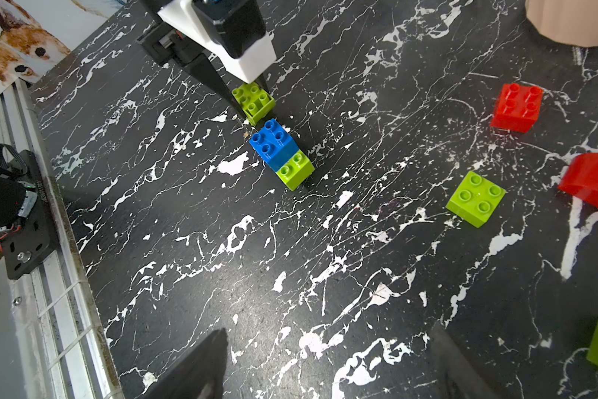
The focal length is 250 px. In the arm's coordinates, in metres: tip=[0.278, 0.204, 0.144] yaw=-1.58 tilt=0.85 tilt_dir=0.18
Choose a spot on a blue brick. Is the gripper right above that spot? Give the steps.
Blue brick: pixel (270, 145)
Going straight down, the gripper lands at: (364, 323)
Offset right in the image ≈ -0.071 m
Offset up in the image ≈ 0.135 m
Image right, in the arm's axes = (cos(yaw), sin(yaw)) = (cos(-1.58), sin(-1.58)) = (-0.009, -1.000)
Image up, in the arm's axes = (-sin(yaw), cos(yaw)) = (1.000, -0.009)
Move = offset right * image right + offset up * image up = -0.071 * (-0.009, -1.000) + 0.135 * (1.000, -0.009) = (0.136, 0.070) m
New position = tip + move = (0.278, 0.204) + (0.136, 0.070) = (0.414, 0.274) m
Length of the move = sqrt(0.136^2 + 0.070^2) = 0.153 m
Lined up (within 0.02 m)? 0.153 >= 0.02, so no
